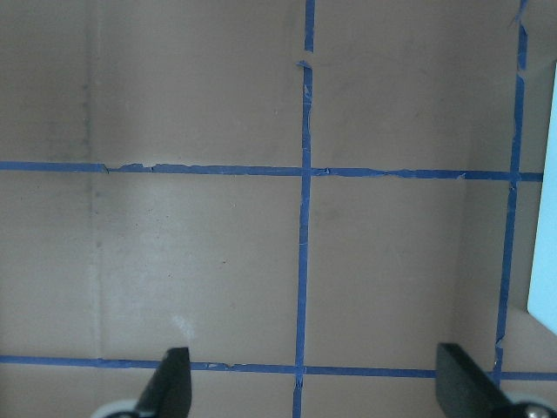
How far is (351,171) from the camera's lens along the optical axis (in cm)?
46.3

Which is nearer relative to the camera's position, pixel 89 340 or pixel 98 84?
pixel 98 84

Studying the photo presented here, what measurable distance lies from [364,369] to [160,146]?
0.360 m

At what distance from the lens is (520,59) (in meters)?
0.444

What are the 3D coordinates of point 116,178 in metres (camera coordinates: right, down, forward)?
(-0.196, -0.033, 0.471)

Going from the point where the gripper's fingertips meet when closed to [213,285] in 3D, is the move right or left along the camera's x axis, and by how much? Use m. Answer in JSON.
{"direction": "left", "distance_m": 0.095}

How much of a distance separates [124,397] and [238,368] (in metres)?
0.149

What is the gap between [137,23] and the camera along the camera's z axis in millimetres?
451

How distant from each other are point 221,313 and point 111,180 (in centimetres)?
20.4

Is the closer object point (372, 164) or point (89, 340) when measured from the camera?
point (372, 164)

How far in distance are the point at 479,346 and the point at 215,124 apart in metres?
0.408

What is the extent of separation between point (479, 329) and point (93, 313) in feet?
1.532

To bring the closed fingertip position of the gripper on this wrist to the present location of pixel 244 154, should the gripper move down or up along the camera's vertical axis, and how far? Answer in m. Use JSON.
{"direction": "up", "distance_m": 0.120}

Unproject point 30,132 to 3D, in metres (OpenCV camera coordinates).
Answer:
(-0.297, -0.086, 0.468)

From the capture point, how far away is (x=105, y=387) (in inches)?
19.73

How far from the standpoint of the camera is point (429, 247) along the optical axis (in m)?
0.470

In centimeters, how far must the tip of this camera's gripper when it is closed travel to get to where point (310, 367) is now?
35.8

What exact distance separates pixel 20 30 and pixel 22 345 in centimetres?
37.8

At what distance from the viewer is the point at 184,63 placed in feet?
1.492

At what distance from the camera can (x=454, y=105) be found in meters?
0.452

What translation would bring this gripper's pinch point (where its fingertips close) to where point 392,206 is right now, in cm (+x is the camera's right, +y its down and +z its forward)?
(11.6, -5.9, 30.6)

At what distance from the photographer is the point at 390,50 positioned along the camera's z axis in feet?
1.467

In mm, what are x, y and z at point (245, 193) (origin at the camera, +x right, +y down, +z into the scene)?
(-44, -14, 469)

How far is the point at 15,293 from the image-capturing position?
1.609 feet
